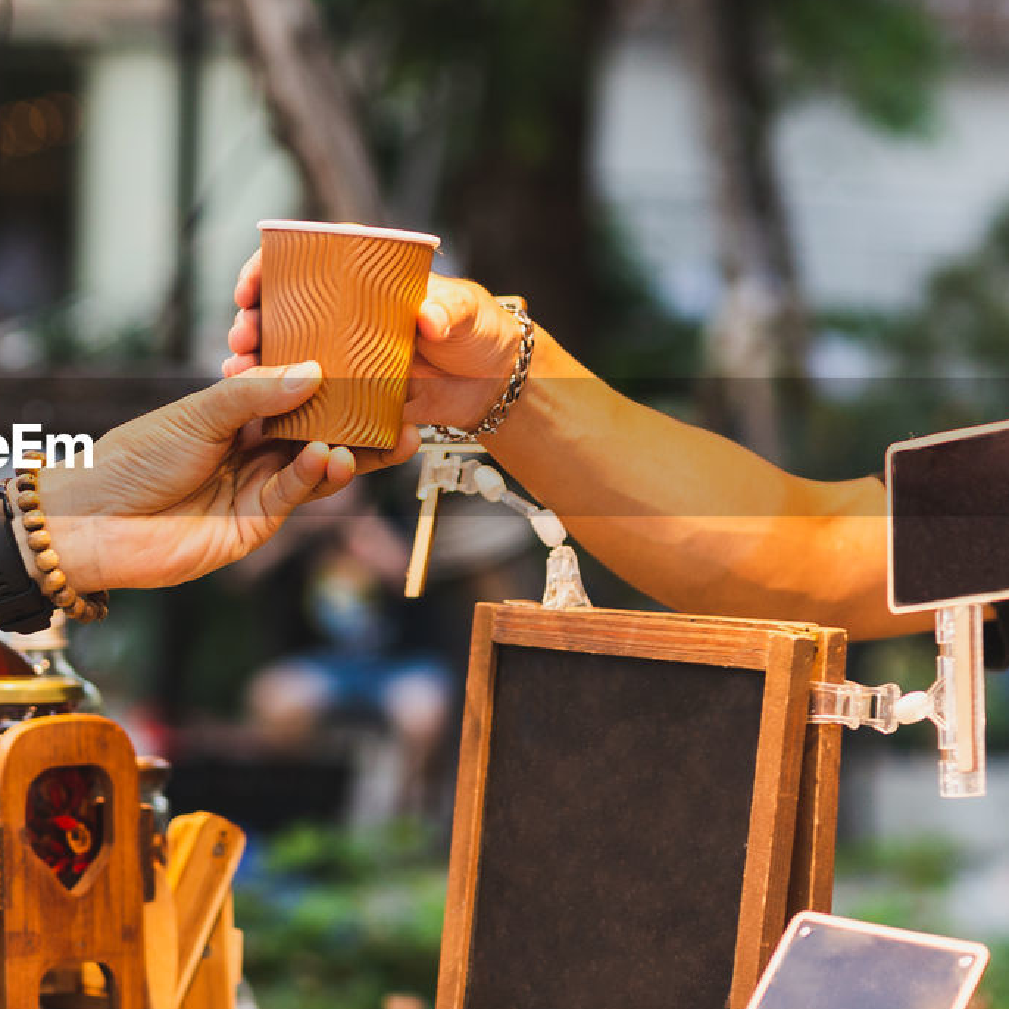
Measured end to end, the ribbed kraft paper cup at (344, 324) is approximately nine centimetres.
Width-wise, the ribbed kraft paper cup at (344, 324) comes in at six centimetres.
